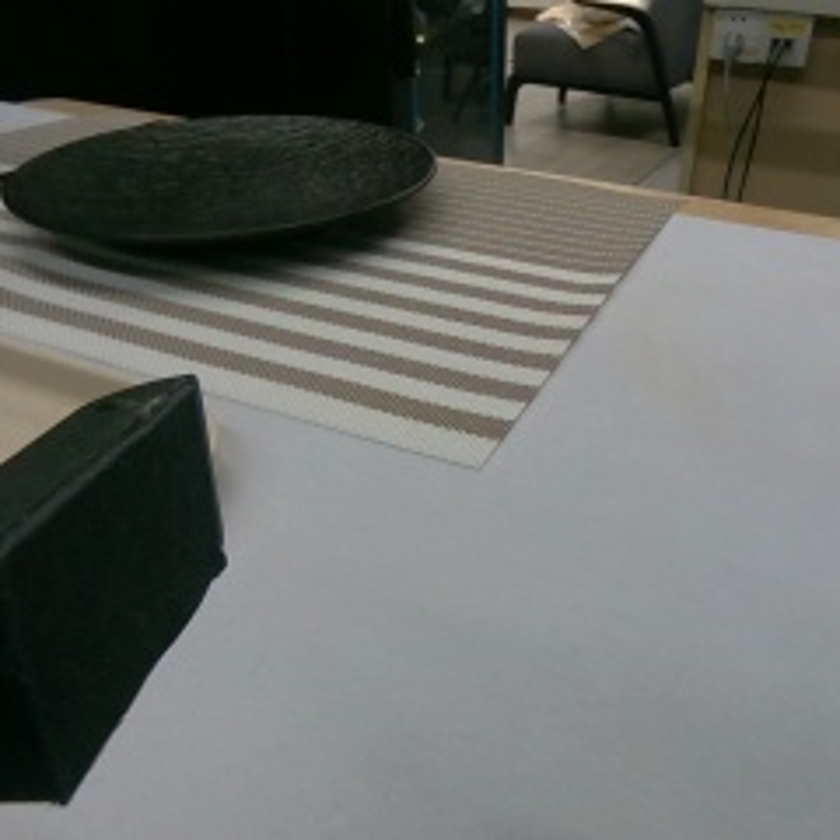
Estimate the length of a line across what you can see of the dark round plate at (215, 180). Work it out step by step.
Actual span ≈ 20.1 cm
Edges: (5, 203), (432, 155)
Apparent span = √((432 − 5)² + (203 − 155)²) = 430 px
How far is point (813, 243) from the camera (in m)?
0.378
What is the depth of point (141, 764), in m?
0.144
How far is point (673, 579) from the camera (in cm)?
18.7
